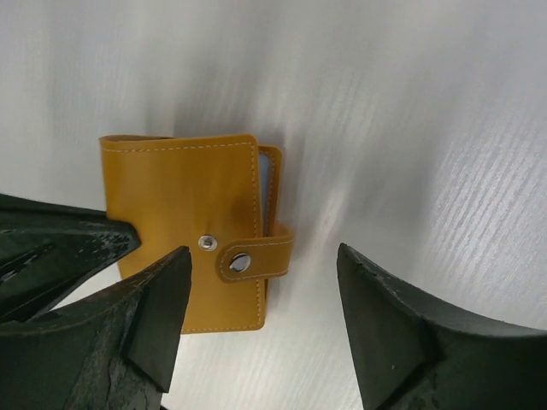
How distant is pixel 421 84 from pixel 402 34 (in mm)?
21

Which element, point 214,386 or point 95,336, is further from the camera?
point 214,386

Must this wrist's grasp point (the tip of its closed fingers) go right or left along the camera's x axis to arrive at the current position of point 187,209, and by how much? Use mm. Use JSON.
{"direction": "left", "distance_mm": 36}

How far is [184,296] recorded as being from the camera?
13.3 cm

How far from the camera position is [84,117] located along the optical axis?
0.660 feet

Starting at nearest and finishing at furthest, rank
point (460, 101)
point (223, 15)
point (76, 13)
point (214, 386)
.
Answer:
point (460, 101) < point (223, 15) < point (76, 13) < point (214, 386)

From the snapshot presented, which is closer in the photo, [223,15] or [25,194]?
[223,15]

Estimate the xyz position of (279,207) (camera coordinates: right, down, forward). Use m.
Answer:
(0.003, 0.000, 0.171)

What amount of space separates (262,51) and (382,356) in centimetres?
13.4

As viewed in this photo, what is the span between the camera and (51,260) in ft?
0.467

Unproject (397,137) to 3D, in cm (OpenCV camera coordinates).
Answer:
(5.3, -3.1, 14.4)

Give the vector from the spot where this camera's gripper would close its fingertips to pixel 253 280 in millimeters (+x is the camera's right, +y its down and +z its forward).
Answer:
(-6, 16, 17)

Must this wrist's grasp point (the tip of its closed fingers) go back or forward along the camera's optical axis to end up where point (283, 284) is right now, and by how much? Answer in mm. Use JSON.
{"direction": "forward", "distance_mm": 34}

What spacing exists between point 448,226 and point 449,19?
8.3 centimetres

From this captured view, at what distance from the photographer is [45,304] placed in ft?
0.474

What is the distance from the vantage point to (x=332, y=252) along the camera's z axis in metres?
0.168

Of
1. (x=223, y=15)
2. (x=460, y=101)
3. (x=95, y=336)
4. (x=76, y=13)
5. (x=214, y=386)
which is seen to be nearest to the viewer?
(x=95, y=336)

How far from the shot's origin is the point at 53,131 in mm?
213

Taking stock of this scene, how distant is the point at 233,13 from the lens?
0.507 ft

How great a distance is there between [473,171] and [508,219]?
0.080ft

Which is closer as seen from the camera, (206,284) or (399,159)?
(399,159)

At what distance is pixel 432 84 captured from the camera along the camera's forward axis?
134mm

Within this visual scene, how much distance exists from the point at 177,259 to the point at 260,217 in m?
0.047

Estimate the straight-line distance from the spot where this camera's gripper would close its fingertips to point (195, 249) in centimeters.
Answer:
3.7

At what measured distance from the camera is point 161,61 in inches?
6.84

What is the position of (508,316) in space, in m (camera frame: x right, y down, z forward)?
(0.104, 0.048, 0.147)

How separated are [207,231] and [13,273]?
0.080 metres
